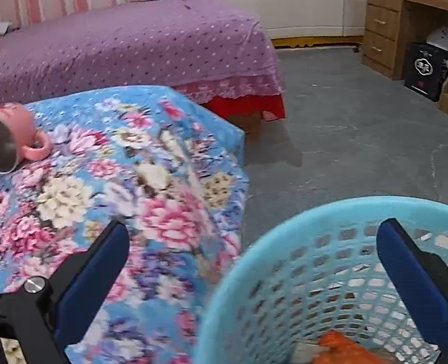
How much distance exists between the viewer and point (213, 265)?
0.252 meters

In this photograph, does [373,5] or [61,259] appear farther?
[373,5]

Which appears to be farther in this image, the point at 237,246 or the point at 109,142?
the point at 237,246

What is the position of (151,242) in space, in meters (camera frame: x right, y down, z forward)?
(-0.054, 0.046, 0.218)

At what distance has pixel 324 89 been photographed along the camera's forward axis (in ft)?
5.382

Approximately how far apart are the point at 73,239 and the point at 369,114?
4.821 ft

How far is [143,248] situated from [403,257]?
0.573 feet

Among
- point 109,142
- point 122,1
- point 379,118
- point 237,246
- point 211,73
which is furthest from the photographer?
point 122,1

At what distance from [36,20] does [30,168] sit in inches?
117.23

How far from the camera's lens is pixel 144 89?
43.6cm

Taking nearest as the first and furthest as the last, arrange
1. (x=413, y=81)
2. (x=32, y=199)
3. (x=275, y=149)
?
(x=32, y=199), (x=275, y=149), (x=413, y=81)

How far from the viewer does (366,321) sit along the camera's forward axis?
0.993ft

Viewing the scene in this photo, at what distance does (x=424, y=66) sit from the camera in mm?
1430

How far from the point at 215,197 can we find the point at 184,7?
1.311m

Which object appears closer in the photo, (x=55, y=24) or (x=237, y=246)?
(x=237, y=246)

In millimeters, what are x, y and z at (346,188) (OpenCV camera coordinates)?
(416, 30, 981)

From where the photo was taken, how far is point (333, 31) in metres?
2.310

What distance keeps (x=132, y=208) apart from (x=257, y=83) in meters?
0.862

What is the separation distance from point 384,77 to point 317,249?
1.946 metres

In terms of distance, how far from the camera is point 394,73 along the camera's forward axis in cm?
168.3

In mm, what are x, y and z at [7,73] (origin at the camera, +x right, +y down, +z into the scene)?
(-800, -346, 840)

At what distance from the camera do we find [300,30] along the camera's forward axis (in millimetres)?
2269

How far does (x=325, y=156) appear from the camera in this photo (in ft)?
3.717
